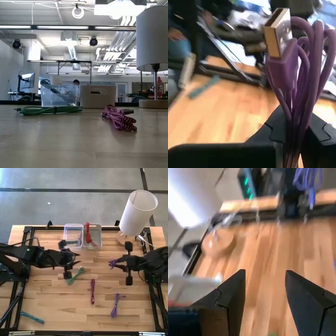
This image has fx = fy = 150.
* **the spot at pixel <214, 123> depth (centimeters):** 55.4
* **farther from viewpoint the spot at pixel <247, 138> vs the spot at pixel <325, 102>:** spot at pixel <325, 102>
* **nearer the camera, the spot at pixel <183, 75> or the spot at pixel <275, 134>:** spot at pixel <275, 134>
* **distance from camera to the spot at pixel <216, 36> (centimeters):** 69.3
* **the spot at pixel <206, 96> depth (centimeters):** 65.2
